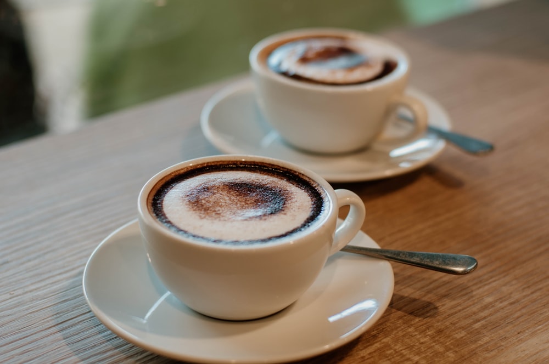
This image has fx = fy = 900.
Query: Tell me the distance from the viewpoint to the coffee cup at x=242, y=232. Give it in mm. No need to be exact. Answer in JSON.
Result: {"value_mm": 418}
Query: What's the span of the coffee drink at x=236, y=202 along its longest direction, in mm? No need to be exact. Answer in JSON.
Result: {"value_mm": 88}
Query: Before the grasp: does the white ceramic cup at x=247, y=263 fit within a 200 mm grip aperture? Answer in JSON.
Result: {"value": true}
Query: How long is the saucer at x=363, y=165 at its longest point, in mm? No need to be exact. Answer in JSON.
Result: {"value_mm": 165}
